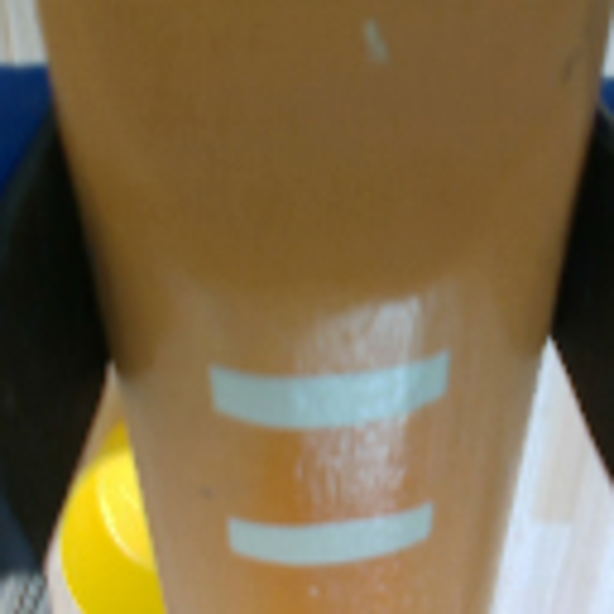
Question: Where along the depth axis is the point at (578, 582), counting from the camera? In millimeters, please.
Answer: Approx. 458 millimeters

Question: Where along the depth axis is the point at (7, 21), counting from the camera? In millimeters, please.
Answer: Approx. 311 millimeters

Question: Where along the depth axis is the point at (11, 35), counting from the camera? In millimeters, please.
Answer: Approx. 314 millimeters

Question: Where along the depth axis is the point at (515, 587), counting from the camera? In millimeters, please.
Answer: Approx. 460 millimeters

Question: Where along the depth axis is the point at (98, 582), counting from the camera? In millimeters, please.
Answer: Approx. 411 millimeters

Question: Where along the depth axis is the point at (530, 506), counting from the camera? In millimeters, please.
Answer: Approx. 432 millimeters

